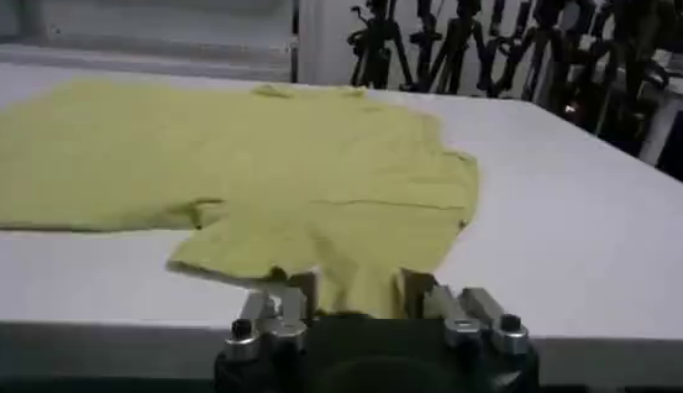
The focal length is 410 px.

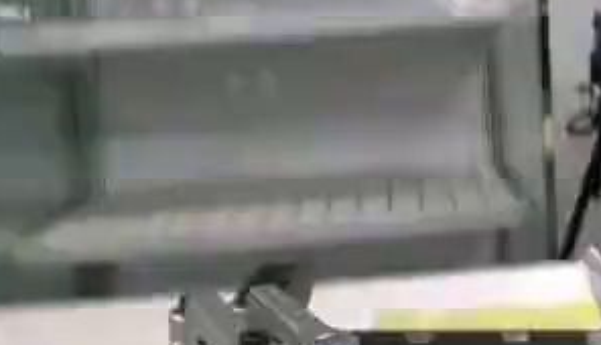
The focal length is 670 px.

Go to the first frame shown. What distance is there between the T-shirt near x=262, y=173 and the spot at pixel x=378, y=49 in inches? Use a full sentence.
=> Between the T-shirt near x=262, y=173 and the spot at pixel x=378, y=49, the distance is 35.6 in.
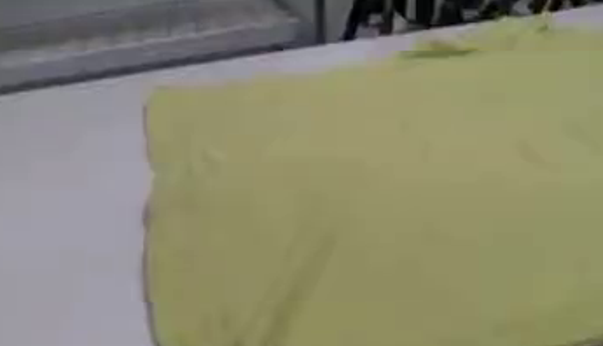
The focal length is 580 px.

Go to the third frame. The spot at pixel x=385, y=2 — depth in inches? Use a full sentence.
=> The spot at pixel x=385, y=2 is at a depth of 50.2 in.
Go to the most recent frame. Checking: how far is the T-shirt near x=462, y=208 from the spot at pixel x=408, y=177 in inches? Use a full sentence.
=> The distance of the T-shirt near x=462, y=208 from the spot at pixel x=408, y=177 is about 1.9 in.
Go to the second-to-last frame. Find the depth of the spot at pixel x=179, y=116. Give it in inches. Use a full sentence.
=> The spot at pixel x=179, y=116 is at a depth of 62.0 in.
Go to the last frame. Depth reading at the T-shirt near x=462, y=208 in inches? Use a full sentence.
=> Measured from the camera, the T-shirt near x=462, y=208 is 13.6 in away.
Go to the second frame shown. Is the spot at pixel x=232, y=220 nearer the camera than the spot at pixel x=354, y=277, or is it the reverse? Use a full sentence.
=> When the spot at pixel x=232, y=220 and the spot at pixel x=354, y=277 are compared by distance to the camera, the closer is the spot at pixel x=232, y=220.
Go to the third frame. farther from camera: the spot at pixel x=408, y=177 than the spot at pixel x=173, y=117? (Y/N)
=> N
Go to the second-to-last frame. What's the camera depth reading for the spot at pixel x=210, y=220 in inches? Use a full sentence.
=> In camera coordinates, the spot at pixel x=210, y=220 has a depth of 50.8 in.
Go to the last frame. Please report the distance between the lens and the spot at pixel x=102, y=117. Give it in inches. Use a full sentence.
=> The image puts the spot at pixel x=102, y=117 at a depth of 21.1 in.
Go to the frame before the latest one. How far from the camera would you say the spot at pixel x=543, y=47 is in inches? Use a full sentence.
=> The range from the camera to the spot at pixel x=543, y=47 is 39.4 in.
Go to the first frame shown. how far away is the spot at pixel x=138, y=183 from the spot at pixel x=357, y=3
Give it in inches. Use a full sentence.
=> As the crow flies, the spot at pixel x=357, y=3 to the spot at pixel x=138, y=183 is 57.4 in.
